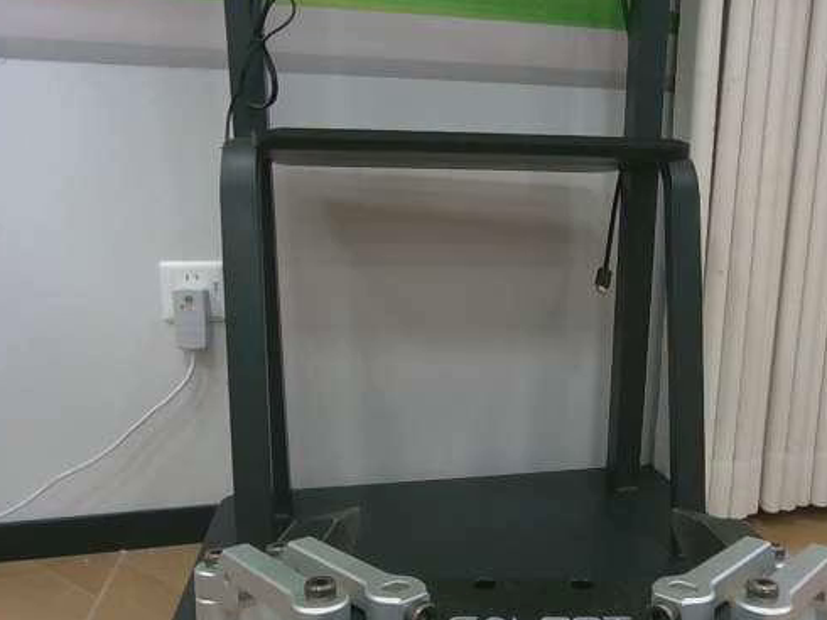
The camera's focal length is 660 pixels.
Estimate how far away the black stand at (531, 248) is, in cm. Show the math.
Physical span ≈ 54.9 cm
Opposite edges: (224, 261), (698, 242)
Span in the image = sqrt((698 - 224)^2 + (261 - 242)^2) = 474 px
Distance from the camera = focal length * physical span / span in the image = 660 * 54.9 / 474 = 76.4 cm
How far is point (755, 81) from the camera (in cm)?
91.7
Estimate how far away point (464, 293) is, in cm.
103.8
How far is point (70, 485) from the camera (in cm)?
96.5
